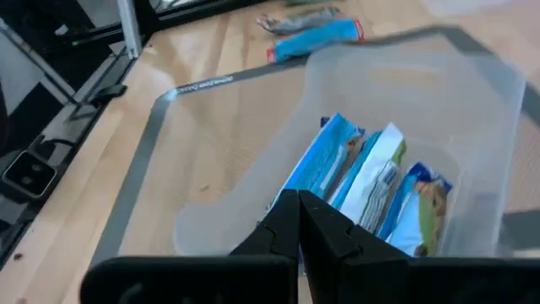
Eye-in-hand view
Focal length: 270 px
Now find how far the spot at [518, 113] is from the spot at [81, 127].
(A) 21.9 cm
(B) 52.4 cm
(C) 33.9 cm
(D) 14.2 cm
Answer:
(B)
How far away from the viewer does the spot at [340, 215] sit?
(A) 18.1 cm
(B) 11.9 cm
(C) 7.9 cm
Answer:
(C)
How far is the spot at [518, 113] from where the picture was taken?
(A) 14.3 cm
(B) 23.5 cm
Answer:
(B)
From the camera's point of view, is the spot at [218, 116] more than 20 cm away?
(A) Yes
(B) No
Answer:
(A)
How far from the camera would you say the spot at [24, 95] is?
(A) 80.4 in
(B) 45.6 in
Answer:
(A)
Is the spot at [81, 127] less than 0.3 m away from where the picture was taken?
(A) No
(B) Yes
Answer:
(A)
